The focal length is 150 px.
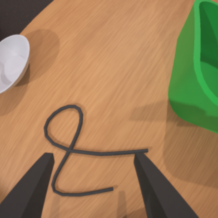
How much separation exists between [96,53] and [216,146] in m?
0.24

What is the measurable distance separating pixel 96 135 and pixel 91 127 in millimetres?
13

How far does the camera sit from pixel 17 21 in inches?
49.83

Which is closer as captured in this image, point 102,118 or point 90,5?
point 102,118

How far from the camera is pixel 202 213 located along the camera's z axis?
15.4 centimetres

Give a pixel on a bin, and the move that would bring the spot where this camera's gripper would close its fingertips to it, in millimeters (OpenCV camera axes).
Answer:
(214,69), offset (193, -112, 71)

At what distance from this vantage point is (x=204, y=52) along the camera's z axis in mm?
204

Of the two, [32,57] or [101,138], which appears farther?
[32,57]

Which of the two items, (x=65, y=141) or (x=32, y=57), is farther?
(x=32, y=57)

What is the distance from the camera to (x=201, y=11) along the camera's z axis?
15.6 cm

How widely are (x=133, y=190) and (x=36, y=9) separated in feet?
6.29

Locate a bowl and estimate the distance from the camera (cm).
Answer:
[6,65], 22.6 cm

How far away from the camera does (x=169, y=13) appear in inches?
9.03

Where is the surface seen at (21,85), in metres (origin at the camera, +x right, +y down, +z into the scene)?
(-0.151, -0.042, 0.217)

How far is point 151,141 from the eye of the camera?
7.30 inches

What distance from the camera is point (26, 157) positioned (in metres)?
0.19

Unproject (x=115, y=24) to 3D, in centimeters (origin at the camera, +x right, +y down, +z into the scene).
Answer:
(1.3, -15.1, 22.9)

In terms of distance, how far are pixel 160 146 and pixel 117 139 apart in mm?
60

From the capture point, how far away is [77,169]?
184 mm
